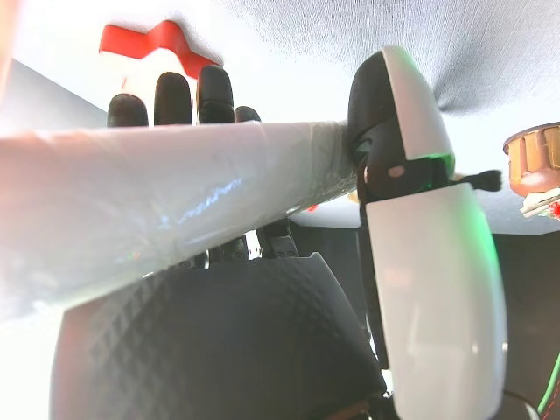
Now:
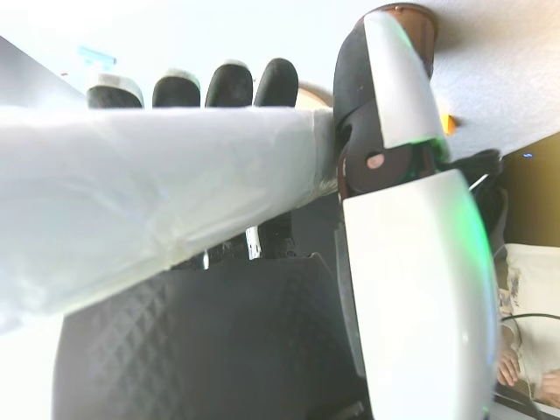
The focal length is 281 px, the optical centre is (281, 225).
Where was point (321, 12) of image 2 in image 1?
[468, 137]
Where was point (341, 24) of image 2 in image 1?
[486, 142]
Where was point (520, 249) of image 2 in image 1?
out of view
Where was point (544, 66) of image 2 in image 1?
out of view
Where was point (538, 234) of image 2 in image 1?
out of view
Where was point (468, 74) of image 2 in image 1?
out of view
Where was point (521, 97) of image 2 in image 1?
out of view
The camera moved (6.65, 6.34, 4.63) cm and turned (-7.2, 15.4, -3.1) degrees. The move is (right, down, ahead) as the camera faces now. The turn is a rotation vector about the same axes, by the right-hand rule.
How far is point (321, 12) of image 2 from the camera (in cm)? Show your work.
In image 1: (468, 137)
Lens distortion: too large to triangulate
Depth ≈ 20.4 cm
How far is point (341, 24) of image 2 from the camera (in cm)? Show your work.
In image 1: (486, 142)
Lens distortion: too large to triangulate
Depth ≈ 21.3 cm
